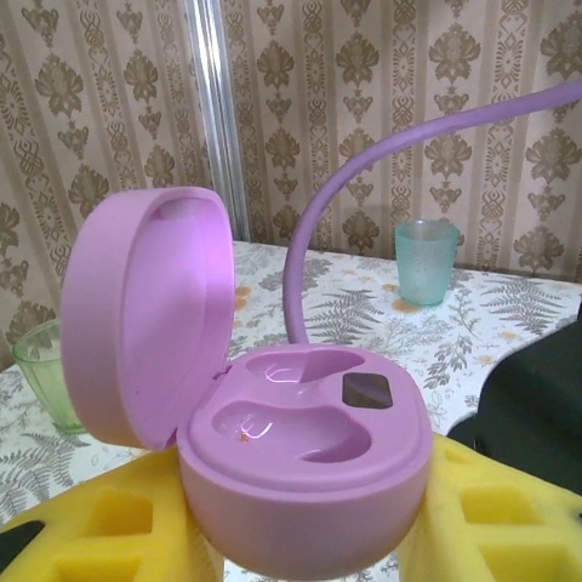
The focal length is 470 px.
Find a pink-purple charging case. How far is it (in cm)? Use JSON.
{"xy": [303, 441], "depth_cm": 7.5}
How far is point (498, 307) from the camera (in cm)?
60.0
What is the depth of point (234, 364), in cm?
9.5
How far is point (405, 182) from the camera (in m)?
0.75
